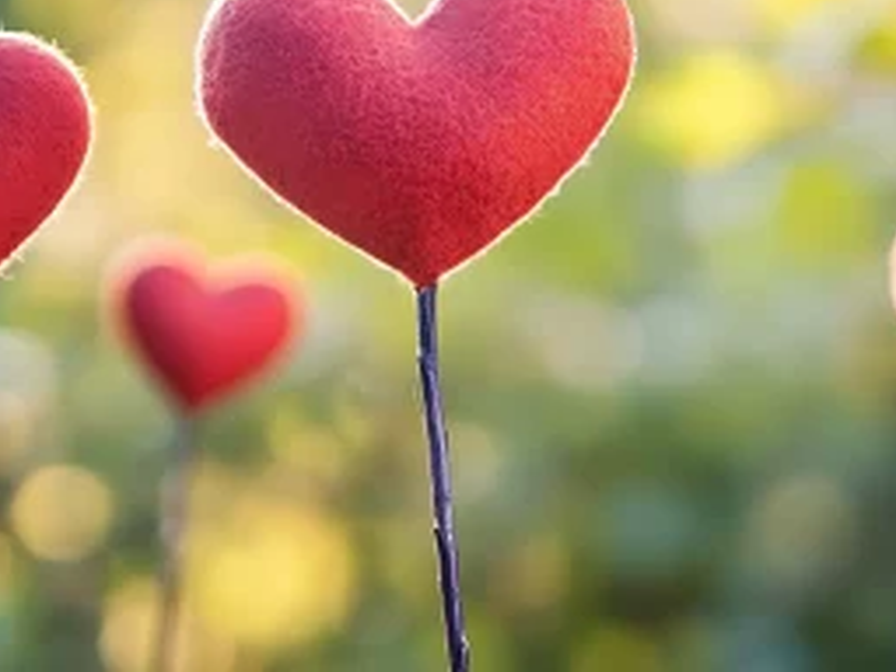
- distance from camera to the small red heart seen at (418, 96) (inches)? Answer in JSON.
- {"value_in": 14.3}
